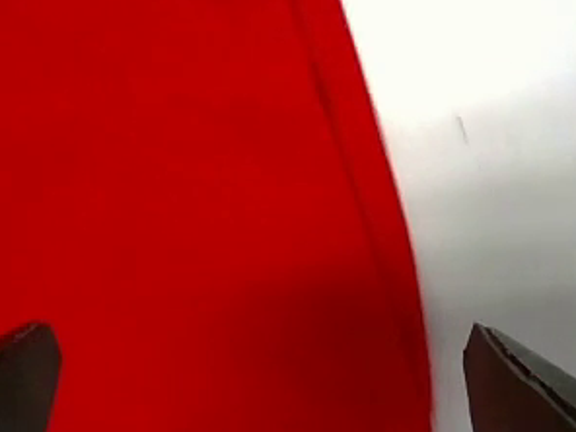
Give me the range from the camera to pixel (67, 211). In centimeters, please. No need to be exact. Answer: 26 centimeters
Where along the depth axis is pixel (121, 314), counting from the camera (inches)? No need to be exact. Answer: 10 inches
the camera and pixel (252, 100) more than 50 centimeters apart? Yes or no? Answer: no
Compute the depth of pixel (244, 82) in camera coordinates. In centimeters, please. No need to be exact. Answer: 23 centimeters
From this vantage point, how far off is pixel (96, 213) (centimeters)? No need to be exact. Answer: 25 centimeters
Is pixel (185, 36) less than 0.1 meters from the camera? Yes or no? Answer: no
